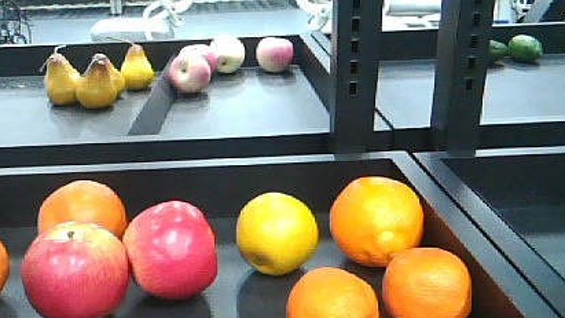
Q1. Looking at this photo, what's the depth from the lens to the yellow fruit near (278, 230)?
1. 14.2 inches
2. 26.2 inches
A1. 2. 26.2 inches

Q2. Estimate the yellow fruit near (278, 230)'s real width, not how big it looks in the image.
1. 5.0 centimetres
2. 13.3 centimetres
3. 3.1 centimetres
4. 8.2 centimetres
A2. 4. 8.2 centimetres

